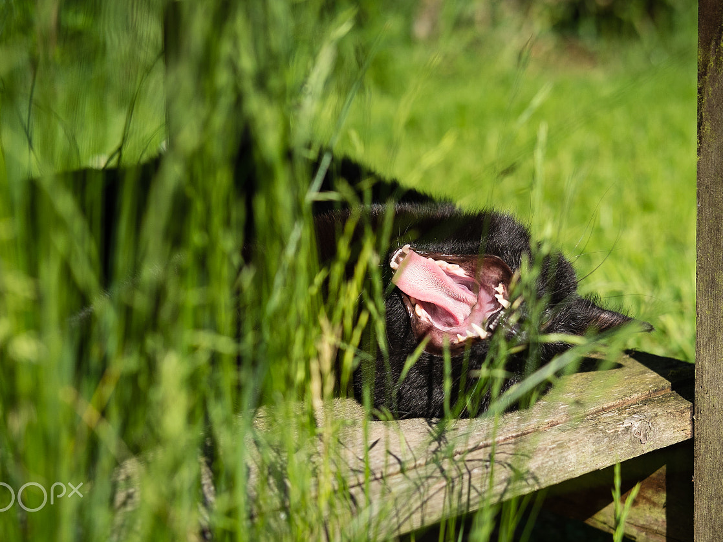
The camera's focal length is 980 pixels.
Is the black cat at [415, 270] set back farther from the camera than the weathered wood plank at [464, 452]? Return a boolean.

true

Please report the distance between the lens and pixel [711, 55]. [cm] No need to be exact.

49

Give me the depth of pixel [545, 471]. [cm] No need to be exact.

51

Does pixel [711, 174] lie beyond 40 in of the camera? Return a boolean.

false

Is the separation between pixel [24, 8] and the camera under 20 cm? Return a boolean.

false

